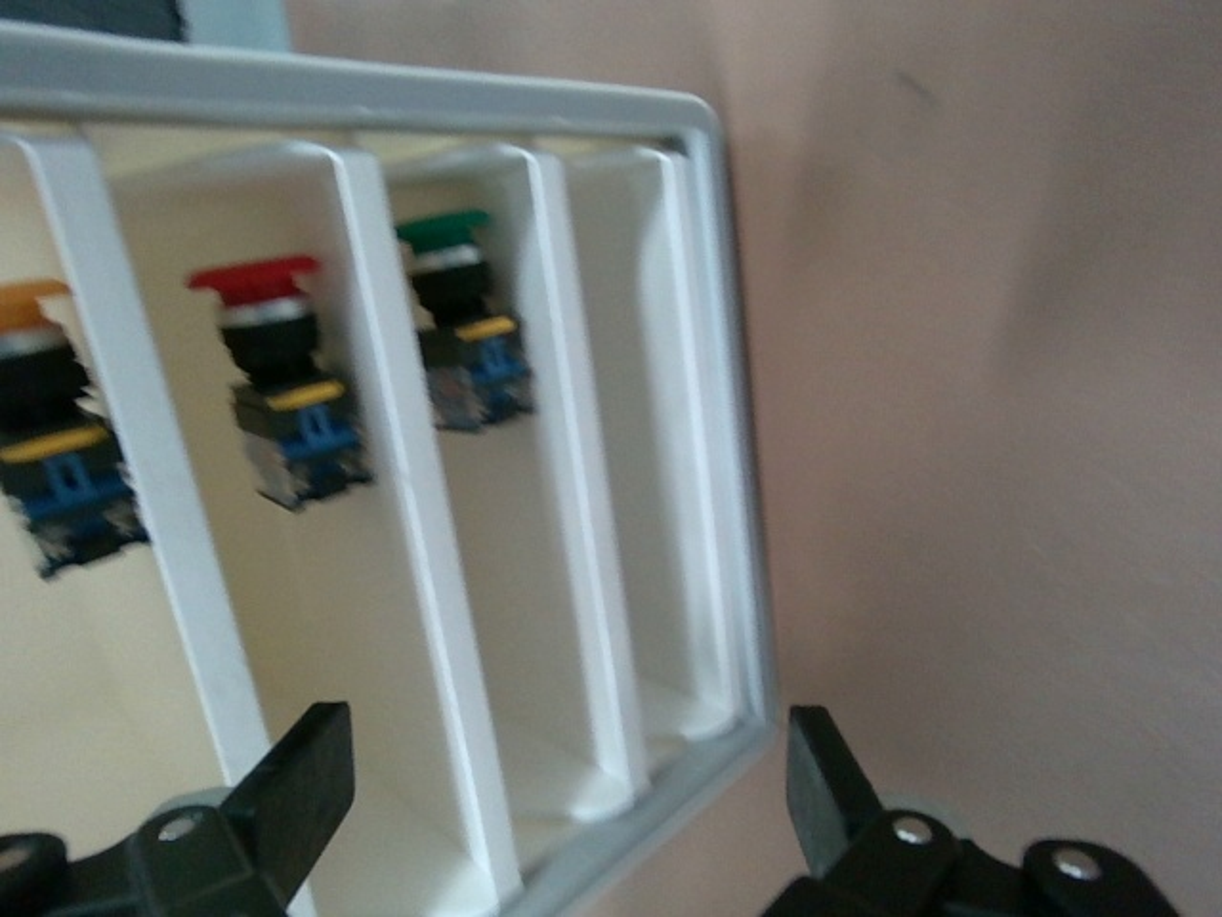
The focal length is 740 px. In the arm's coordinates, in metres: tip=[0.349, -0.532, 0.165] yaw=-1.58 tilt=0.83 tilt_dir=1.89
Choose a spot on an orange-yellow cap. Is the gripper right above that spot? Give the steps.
Orange-yellow cap: pixel (20, 297)
Spot straight below the gripper: (918, 525)
Gap right in the picture ≈ -0.140 m
Gap up in the picture ≈ 0.095 m
Picture right, in the arm's axes = (cos(yaw), sin(yaw)) = (cos(-1.58), sin(-1.58)) = (-0.009, -1.000)
Picture up, in the arm's axes = (-sin(yaw), cos(yaw)) = (1.000, -0.009)
Move = gap right × picture right + gap up × picture up = -0.140 × (-0.009, -1.000) + 0.095 × (1.000, -0.009) = (0.096, 0.139) m
Goal = tip + move = (0.349, -0.532) + (0.096, 0.139) = (0.445, -0.393) m
Distance to move = √(0.096² + 0.139²) = 0.169 m
Lined up (within 0.02 m)? 0.169 ≥ 0.02, so no
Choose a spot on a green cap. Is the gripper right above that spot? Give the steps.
Green cap: pixel (443, 230)
Spot straight below the gripper: (918, 525)
Gap right in the picture ≈ -0.129 m
Gap up in the picture ≈ 0.108 m
Picture right, in the arm's axes = (cos(yaw), sin(yaw)) = (cos(-1.58), sin(-1.58)) = (-0.009, -1.000)
Picture up, in the arm's axes = (-sin(yaw), cos(yaw)) = (1.000, -0.009)
Move = gap right × picture right + gap up × picture up = -0.129 × (-0.009, -1.000) + 0.108 × (1.000, -0.009) = (0.109, 0.128) m
Goal = tip + move = (0.349, -0.532) + (0.109, 0.128) = (0.458, -0.404) m
Distance to move = √(0.109² + 0.128²) = 0.168 m
Lined up (within 0.02 m)? 0.168 ≥ 0.02, so no
